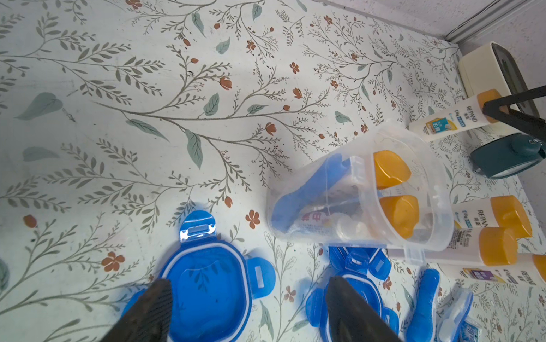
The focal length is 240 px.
For this image, determine the depth of the spot at pixel <472, 35>. In centimeters, please. A rough figure will do. -> 67 centimeters
The spot at pixel <154, 144>: more than 40 centimeters from the lens or not? Reply YES or NO. -> NO
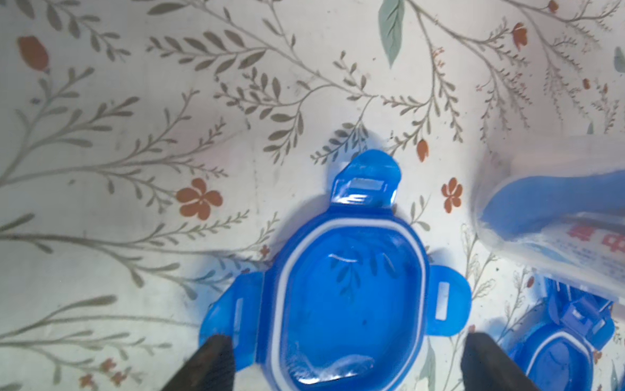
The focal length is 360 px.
For this image, determine the depth of the spot at pixel <469, 198>. In centimeters, please. A rough figure will do. -> 19 centimeters
The spot at pixel <317, 39>: more than 5.9 centimeters from the lens or not? Reply YES or NO. -> YES
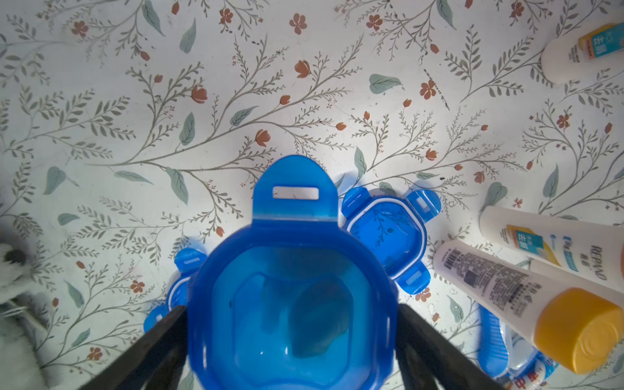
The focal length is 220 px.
For this image, determine the depth of the spot at pixel <63, 102>. In centimeters, please. A rough figure will do. -> 21 centimeters
The spot at pixel <495, 281>: more than 10 centimeters from the lens or not? Reply YES or NO. -> YES
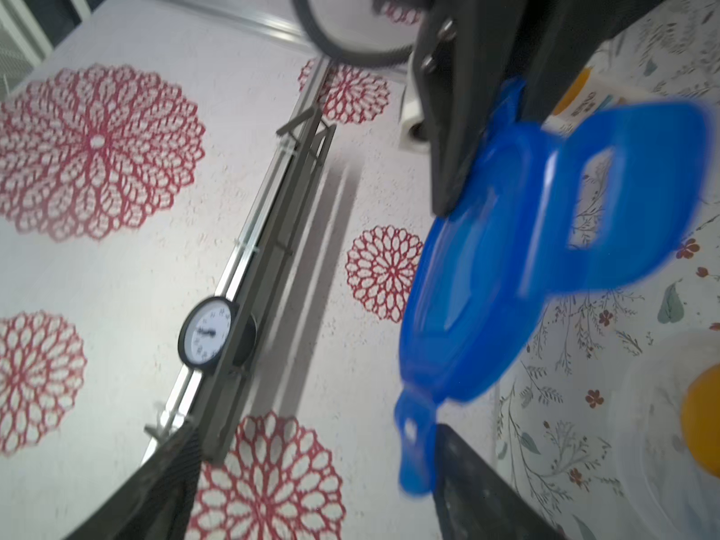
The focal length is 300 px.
For this image, determine the depth of the spot at pixel <349, 232>. In centimeters, please. A rough figure will do. -> 55 centimeters
The spot at pixel <126, 508>: more than 3 centimeters from the lens or not? Reply YES or NO. -> YES
